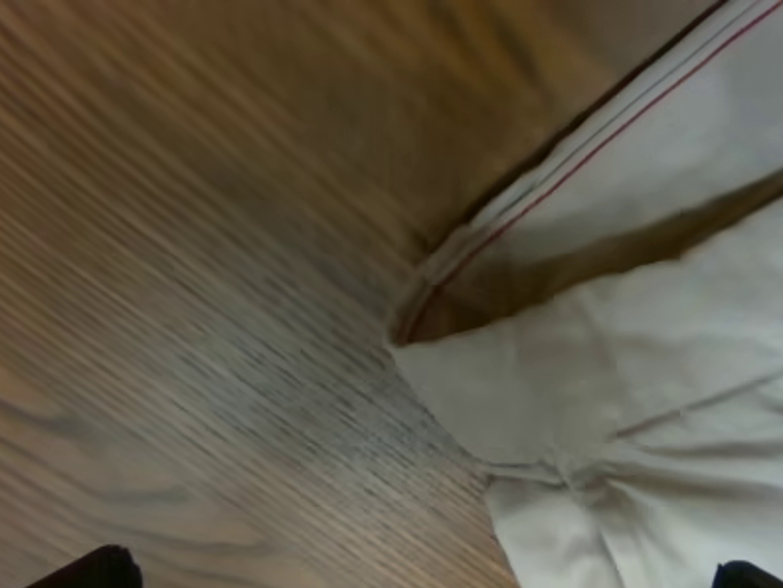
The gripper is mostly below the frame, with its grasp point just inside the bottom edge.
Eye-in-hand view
(1) How much space is there between your fingertips and the cloth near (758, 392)? I need it in m.
Solution: 0.113
